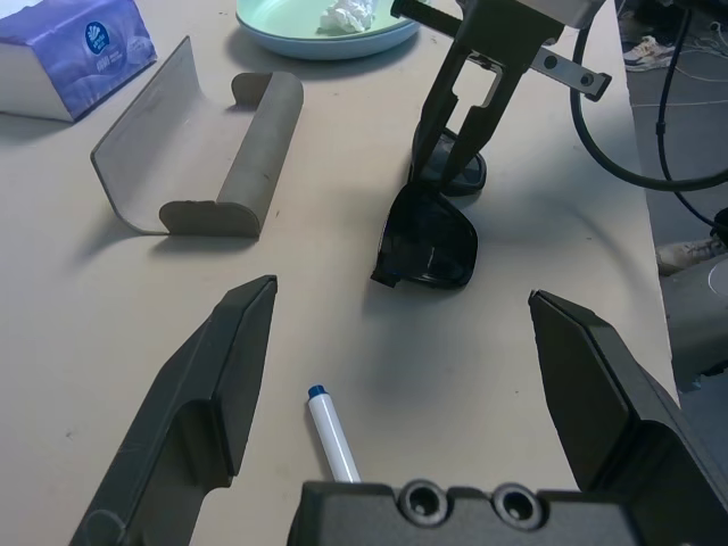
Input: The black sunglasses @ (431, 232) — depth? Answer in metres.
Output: I'd say 0.255 m.
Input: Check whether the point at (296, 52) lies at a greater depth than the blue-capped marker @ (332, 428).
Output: yes
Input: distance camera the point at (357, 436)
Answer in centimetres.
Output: It's about 19.6 cm away.
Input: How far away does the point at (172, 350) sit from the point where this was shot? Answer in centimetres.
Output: Roughly 22.7 cm from the viewpoint.
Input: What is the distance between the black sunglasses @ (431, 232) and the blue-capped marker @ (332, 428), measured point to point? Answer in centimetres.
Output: approx 12.2 cm
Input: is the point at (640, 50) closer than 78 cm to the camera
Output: no
